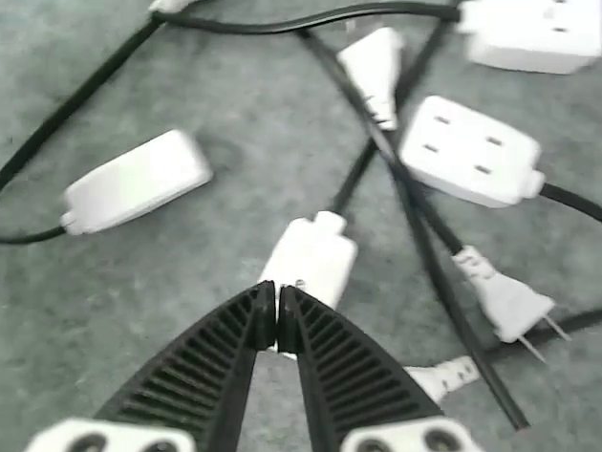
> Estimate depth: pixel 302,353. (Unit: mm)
108 millimetres
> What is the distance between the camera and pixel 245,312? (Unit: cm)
11.5 centimetres
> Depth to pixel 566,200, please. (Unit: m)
0.177 metres
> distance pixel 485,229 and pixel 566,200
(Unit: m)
0.034 metres
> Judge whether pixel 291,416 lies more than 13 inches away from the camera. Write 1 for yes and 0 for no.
0
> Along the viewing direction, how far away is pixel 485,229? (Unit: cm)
18.2 centimetres
